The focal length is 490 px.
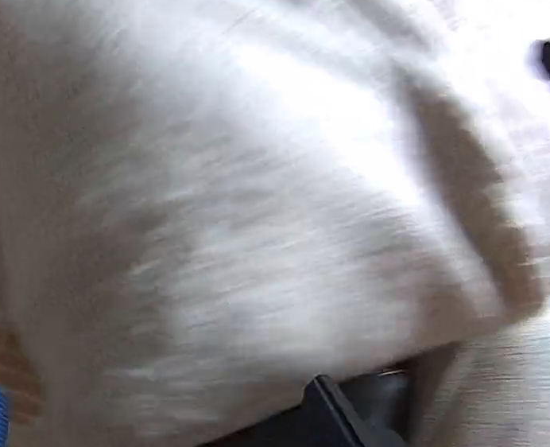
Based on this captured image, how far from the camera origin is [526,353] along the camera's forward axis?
236 millimetres

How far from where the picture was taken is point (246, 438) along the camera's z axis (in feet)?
0.693

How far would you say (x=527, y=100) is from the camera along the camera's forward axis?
1.397ft

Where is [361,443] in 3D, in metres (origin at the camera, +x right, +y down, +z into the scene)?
(0.019, 0.042, 0.088)

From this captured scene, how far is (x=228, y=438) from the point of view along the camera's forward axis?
20.8 centimetres

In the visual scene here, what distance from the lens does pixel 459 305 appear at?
0.611ft

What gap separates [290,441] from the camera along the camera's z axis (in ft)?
0.714

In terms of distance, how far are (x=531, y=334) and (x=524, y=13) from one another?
1.712 feet

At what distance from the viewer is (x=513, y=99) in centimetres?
41.1

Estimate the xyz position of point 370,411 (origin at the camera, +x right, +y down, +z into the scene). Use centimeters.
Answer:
(5.6, 9.9, 24.9)

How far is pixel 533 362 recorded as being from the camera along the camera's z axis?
0.757ft

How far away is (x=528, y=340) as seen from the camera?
242 mm

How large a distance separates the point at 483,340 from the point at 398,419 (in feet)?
0.211

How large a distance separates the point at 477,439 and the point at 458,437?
11 millimetres

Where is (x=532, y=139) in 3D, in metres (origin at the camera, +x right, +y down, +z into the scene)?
(0.235, -0.075, 0.391)
